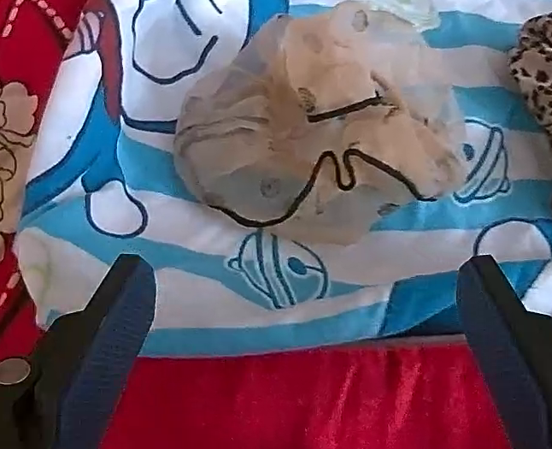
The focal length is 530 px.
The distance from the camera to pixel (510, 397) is 8.4cm.
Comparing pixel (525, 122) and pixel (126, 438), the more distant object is pixel (525, 122).
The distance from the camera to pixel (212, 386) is 17.5cm.
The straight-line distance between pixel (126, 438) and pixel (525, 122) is 20.2cm.
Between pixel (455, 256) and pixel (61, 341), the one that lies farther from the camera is pixel (455, 256).
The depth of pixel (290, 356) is 18.0cm.
